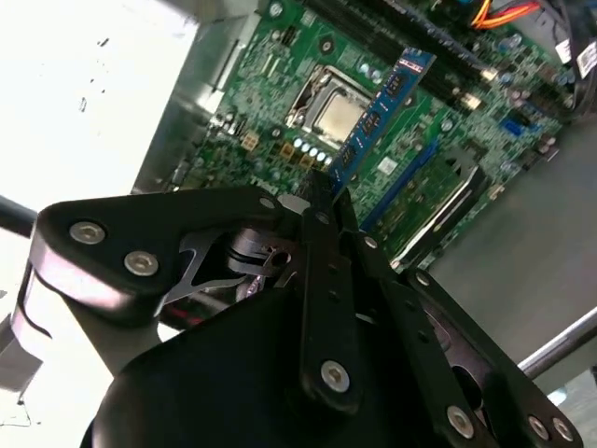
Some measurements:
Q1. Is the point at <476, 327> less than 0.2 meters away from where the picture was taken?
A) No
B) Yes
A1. B

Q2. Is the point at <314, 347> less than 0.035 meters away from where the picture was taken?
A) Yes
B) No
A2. B

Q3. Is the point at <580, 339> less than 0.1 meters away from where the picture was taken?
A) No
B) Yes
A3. A

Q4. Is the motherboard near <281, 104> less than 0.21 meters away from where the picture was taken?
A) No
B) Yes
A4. A

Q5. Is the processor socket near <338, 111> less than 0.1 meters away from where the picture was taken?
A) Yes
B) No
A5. B

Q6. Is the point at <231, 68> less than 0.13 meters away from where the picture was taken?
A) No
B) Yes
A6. A

